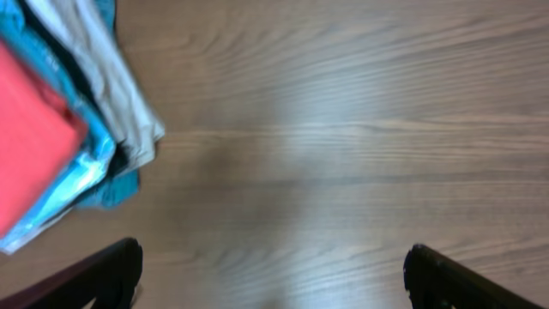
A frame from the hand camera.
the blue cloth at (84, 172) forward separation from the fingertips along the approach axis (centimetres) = 16.3
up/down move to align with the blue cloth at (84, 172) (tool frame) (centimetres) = down by 6.1
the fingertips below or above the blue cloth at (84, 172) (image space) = below
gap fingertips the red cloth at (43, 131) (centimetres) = 22.9
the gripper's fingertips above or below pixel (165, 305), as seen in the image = above
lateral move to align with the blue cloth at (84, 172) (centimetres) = left by 18.6
